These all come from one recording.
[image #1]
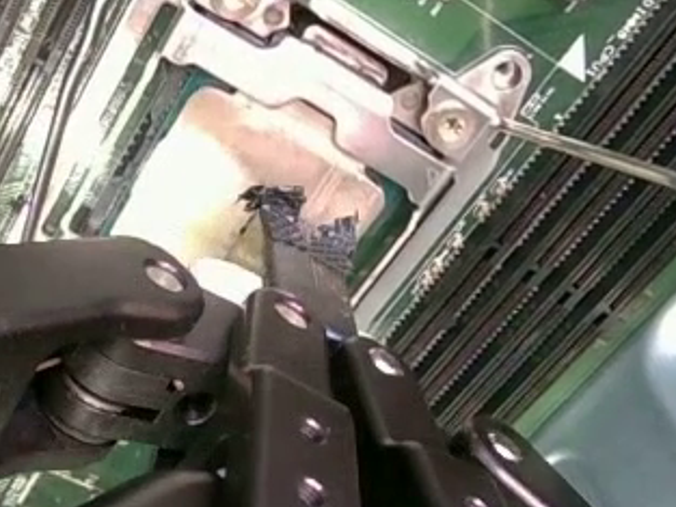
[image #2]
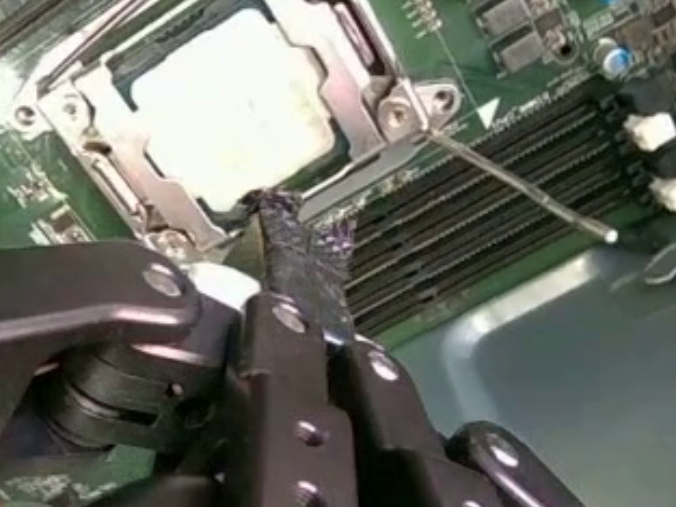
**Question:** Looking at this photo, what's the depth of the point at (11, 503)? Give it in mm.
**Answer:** 277

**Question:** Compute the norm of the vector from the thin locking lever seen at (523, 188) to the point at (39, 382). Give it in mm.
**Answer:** 169

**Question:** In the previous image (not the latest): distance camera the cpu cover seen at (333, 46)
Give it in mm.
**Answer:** 155

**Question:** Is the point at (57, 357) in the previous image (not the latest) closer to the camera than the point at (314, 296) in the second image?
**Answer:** yes

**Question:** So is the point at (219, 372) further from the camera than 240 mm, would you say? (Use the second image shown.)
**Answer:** no

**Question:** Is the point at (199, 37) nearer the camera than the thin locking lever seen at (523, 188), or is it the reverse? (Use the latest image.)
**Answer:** point at (199, 37)

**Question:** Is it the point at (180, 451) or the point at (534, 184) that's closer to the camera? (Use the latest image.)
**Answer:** point at (180, 451)

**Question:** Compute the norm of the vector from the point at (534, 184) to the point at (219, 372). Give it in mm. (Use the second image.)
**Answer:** 154

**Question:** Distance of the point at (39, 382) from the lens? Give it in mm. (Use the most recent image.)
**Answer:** 104

